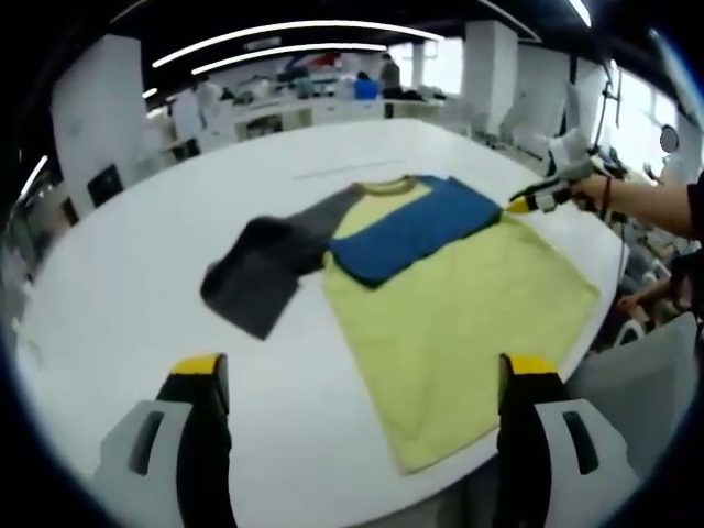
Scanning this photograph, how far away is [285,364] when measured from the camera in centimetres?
19.5

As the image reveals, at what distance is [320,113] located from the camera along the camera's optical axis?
6.578ft

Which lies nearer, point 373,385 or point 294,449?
point 294,449

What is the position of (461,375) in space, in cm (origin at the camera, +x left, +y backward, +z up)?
(-9.2, -18.1, -10.7)

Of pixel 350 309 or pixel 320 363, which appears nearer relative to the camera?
pixel 320 363

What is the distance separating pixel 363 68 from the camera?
454.7 centimetres

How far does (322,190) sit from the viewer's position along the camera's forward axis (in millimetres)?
441

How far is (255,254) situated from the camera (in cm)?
27.9

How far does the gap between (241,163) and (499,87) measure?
4.45 meters

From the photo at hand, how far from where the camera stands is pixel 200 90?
2.50m

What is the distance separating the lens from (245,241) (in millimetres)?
280

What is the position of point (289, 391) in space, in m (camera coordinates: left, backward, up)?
(0.063, -0.176, -0.117)

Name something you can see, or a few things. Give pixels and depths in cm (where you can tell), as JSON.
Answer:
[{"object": "blue sleeve", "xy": [414, 232], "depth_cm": 32.7}, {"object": "white table", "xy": [131, 275]}, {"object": "garment", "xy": [439, 286], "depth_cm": 26.0}, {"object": "grey sleeve", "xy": [264, 273], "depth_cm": 26.6}, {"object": "brown collar", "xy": [387, 189], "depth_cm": 42.8}]

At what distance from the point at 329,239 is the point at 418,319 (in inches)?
6.40

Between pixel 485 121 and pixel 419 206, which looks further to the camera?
pixel 485 121

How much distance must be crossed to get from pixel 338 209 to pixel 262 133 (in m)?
4.81

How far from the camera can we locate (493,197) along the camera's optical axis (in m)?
0.43

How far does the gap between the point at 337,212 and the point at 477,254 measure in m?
0.23
